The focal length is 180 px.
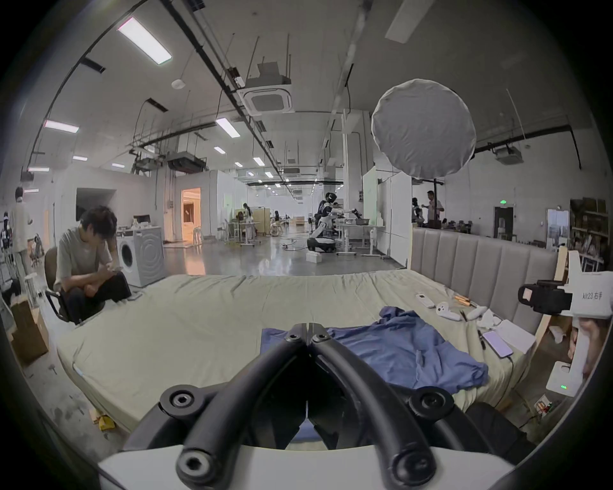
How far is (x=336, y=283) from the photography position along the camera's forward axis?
113.0 cm

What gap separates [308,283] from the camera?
3.713ft

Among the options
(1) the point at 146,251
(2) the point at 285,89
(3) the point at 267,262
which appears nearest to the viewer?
(1) the point at 146,251

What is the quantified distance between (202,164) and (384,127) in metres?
7.356

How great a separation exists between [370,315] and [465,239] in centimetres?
70.0

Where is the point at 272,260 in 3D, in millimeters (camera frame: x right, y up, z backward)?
(-749, -316, -3873)

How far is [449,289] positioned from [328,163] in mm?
7398

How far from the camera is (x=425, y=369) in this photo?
364 mm

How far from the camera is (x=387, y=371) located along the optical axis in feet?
1.300

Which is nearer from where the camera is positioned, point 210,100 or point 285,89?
point 285,89

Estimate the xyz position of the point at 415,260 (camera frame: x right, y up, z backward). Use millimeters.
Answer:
(848, -112, -1256)

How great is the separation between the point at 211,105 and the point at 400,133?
631.2cm

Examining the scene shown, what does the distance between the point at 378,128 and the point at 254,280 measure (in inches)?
58.31

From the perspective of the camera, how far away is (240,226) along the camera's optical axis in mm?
6371

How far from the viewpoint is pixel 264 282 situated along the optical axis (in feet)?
3.758

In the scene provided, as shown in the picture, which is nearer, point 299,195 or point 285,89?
point 285,89

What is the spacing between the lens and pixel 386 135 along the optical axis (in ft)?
3.895

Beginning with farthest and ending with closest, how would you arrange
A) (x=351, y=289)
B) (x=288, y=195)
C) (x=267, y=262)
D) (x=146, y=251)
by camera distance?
(x=288, y=195) > (x=267, y=262) > (x=146, y=251) > (x=351, y=289)

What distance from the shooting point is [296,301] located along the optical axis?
2.882 ft

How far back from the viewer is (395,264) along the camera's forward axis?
327.3 cm

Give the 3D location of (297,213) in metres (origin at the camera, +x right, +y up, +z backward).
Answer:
(-0.383, 1.327, -7.297)

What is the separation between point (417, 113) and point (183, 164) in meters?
7.365

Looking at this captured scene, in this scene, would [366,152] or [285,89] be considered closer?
[285,89]
